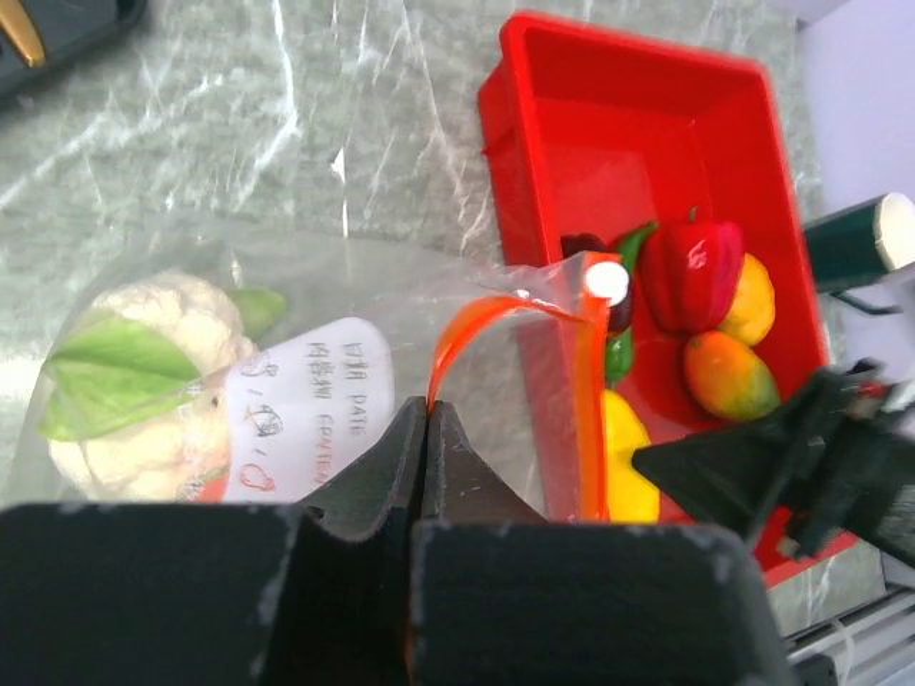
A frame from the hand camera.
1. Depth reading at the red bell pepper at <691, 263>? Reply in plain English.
44.8 cm, roughly.
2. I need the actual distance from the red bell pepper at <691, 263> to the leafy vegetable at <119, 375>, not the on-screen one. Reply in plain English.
~40.2 cm
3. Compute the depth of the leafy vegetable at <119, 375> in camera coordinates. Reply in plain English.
Its depth is about 25.2 cm.
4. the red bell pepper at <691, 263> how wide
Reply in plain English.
The red bell pepper at <691, 263>: about 8.0 cm.
